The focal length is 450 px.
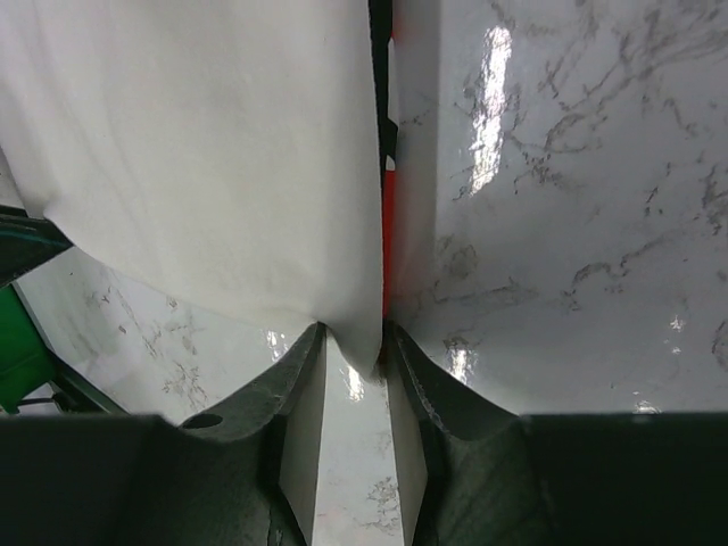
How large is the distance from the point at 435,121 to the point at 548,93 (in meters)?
0.03

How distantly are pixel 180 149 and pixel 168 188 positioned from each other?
0.02m

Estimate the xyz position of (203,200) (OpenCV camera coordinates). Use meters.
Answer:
(-0.058, -0.027, 0.161)

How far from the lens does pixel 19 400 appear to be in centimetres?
49.6

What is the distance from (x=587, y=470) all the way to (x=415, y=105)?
95 millimetres

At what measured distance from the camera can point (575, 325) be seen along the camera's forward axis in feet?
0.36

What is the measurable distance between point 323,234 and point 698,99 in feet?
0.30

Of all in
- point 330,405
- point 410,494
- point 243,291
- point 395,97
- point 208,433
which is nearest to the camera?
point 208,433

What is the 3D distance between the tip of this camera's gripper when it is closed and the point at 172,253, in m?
0.09

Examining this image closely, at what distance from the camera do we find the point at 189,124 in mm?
148

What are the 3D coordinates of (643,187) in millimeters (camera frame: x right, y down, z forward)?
(57, -17, 89)

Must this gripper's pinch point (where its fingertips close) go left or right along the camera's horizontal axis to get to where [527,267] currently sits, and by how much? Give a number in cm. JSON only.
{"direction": "right", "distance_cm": 4.4}

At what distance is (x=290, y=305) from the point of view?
0.15m

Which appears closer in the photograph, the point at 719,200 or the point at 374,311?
the point at 719,200

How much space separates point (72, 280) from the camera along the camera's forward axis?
0.34 metres

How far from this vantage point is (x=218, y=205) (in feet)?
0.51

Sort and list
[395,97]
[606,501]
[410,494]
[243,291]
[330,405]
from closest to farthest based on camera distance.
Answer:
1. [606,501]
2. [410,494]
3. [395,97]
4. [243,291]
5. [330,405]

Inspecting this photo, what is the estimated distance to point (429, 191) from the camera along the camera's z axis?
4.64 inches

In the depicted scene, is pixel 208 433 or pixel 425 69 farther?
pixel 425 69

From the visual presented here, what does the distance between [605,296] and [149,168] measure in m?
0.16

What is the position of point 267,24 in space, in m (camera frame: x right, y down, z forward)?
(-0.023, -0.062, 0.110)

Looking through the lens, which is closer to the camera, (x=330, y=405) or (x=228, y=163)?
(x=228, y=163)

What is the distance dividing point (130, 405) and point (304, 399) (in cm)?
38.8

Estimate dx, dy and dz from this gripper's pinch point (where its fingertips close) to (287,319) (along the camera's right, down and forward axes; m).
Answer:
(-0.025, -0.004, 0.013)

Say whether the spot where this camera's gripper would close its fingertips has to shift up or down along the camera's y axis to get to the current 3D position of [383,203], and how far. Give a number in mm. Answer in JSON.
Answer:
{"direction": "up", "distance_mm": 41}

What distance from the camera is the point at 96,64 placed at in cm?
16.4

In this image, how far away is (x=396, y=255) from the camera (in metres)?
0.14
